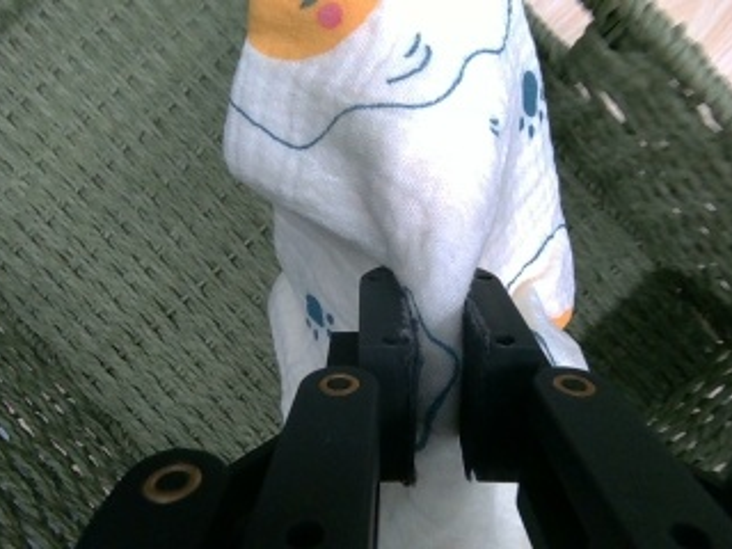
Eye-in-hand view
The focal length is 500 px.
depth from camera for the surface at x=129, y=497 5.4 centimetres
Determine the distance from the surface at x=168, y=99 to the surface at x=42, y=108. 6.4 centimetres
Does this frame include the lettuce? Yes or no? no
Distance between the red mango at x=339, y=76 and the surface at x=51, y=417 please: not in view
Find a printed cloth and give the pixel. x=401, y=149
